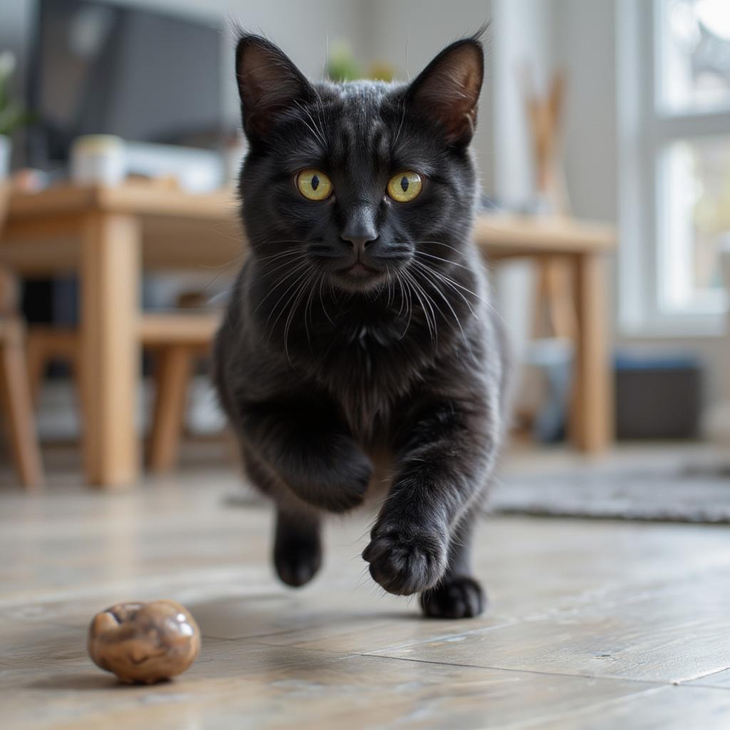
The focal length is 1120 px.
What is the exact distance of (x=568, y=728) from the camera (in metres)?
0.81

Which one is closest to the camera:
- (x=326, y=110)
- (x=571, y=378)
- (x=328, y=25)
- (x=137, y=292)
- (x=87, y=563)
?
(x=326, y=110)

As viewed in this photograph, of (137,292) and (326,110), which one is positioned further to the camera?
(137,292)

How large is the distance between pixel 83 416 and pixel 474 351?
2.25 m

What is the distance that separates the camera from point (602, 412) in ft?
14.8

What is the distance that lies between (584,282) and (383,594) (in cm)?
332

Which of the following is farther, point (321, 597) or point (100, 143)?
point (100, 143)

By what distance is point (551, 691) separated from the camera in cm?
93

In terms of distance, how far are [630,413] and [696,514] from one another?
3220 mm

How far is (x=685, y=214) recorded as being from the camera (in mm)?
5938

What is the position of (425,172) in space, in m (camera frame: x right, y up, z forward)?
(0.07, 0.22, 1.26)

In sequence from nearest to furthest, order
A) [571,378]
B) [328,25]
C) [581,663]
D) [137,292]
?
[581,663]
[137,292]
[571,378]
[328,25]

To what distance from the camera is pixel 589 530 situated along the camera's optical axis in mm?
2174

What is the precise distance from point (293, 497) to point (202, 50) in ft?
13.7

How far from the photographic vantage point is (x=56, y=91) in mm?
4777

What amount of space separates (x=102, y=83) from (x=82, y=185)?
1.89 m

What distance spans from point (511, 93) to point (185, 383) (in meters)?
2.76

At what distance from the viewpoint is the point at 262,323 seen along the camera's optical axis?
1.33 metres

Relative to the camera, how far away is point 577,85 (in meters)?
6.08

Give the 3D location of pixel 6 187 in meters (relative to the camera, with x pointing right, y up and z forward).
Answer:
(-1.05, 0.52, 3.28)

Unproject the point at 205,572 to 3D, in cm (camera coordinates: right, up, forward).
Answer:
(-24, -32, 171)

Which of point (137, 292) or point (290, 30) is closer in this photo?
point (137, 292)

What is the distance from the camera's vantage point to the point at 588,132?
237 inches
